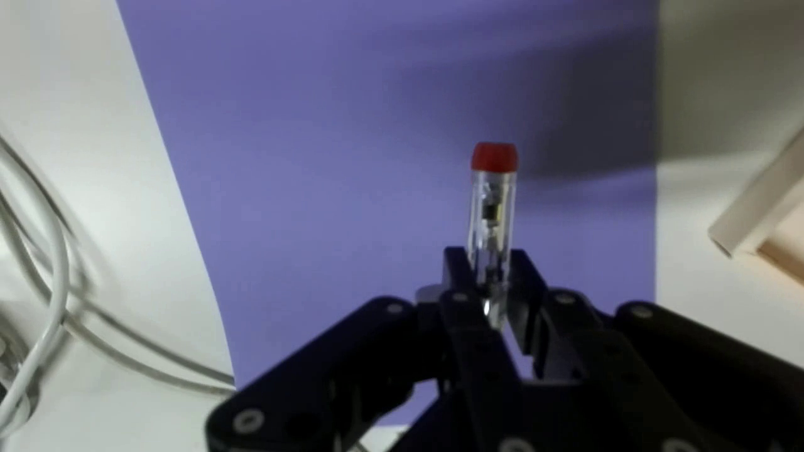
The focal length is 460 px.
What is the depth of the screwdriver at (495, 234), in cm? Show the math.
Real span ~ 1.5 cm
Opposite edges: (468, 232), (512, 236)
Span in pixels = sqrt((512 - 468)**2 + (236 - 232)**2) = 44 px
Depth = focal length * real span / span in pixels = 460 * 1.5 / 44 = 15.7 cm
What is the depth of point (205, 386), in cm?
32.6
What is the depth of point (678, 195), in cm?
22.7
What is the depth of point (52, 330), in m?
0.311
